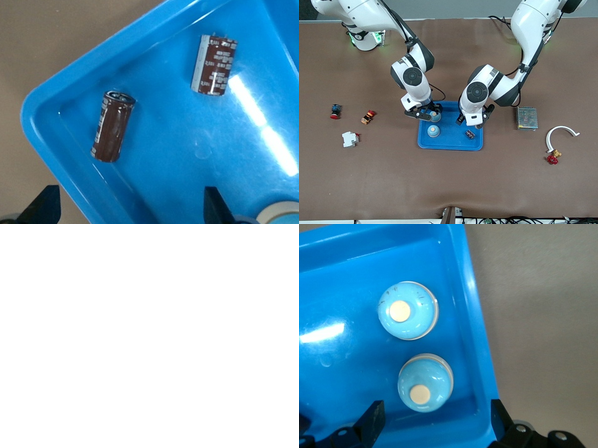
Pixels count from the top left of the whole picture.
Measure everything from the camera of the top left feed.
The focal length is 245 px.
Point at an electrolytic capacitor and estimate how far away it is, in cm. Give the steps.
Location: (112, 126)
Edge pixels: (99, 123), (124, 130)
Span in the image = √((124 - 99)² + (130 - 123)²) = 26 px
Real span ≈ 2.3 cm
Depth = focal length · real span / span in the image = 245 · 2.3 / 26 = 21.7 cm
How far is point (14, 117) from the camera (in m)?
0.26
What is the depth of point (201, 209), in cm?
26.1
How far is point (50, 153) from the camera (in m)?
0.23
